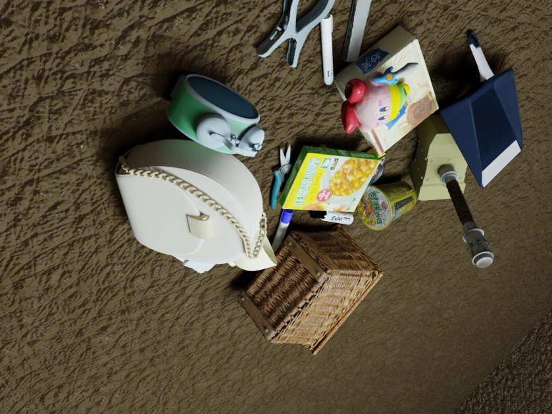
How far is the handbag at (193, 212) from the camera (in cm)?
92.3
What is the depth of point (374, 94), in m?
0.960
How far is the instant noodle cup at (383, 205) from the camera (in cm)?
131.4
